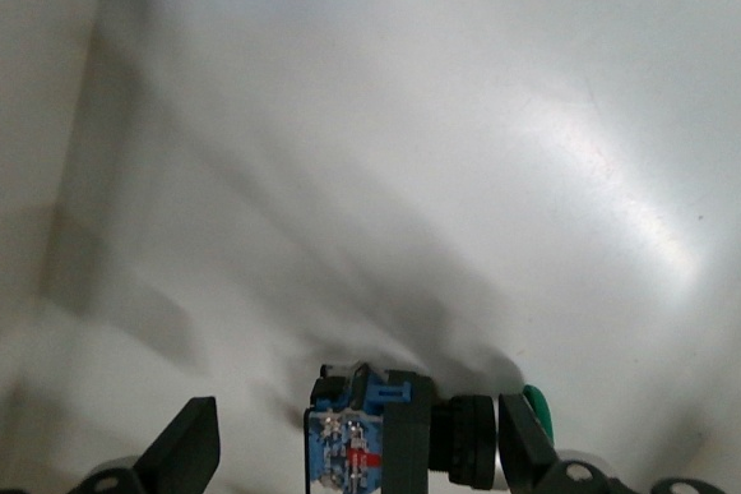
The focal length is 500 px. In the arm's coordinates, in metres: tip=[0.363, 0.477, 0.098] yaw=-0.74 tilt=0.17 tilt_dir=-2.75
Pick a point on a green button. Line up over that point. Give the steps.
Green button: pixel (420, 438)
Where the gripper would land: (358, 405)
Error right in the image ≈ 0.020 m
Error up in the image ≈ -0.003 m
Image right, in the arm's axes = (cos(yaw), sin(yaw)) = (cos(-0.74), sin(-0.74)) = (0.738, -0.674)
Image up, in the arm's axes = (-sin(yaw), cos(yaw)) = (0.674, 0.738)
Move = error right · image right + error up · image up = 0.020 · (0.738, -0.674) + (-0.003) · (0.674, 0.738) = (0.013, -0.016) m
Goal = tip + move = (0.363, 0.477) + (0.013, -0.016) = (0.376, 0.461) m
Length of the move = √(0.013² + (-0.016)²) = 0.021 m
Lined up to begin with (within 0.02 m)? 0.021 ≥ 0.02, so no
